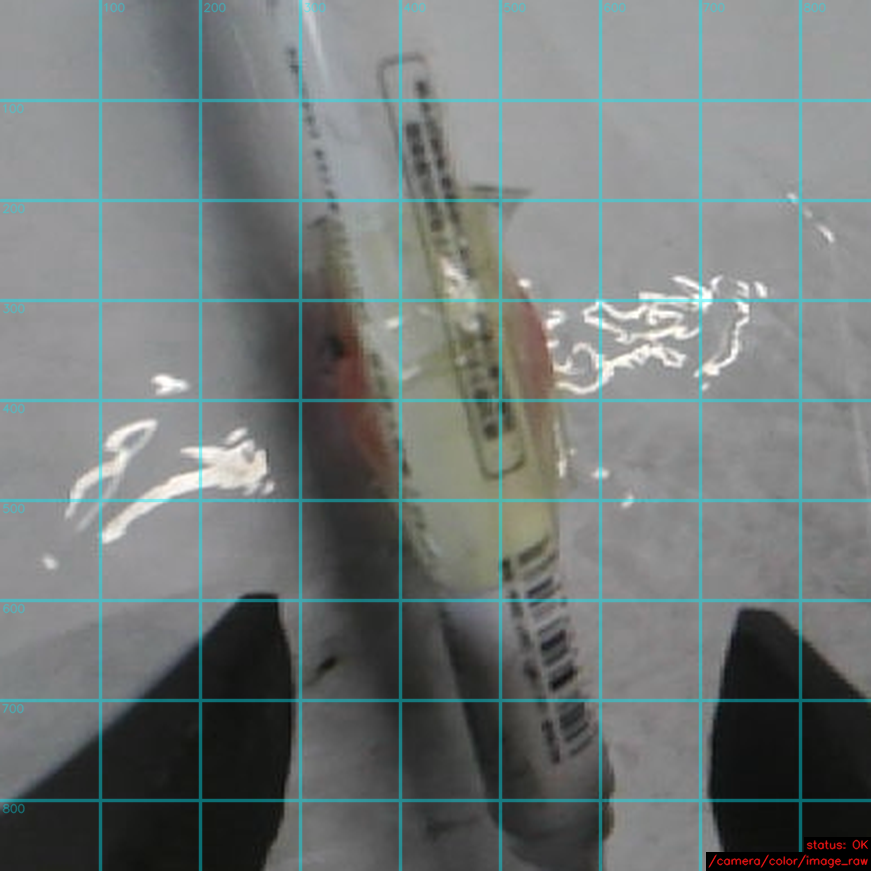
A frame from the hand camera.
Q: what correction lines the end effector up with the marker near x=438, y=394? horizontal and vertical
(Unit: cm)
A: That's 0.6 centimetres to the left and 3.1 centimetres up.
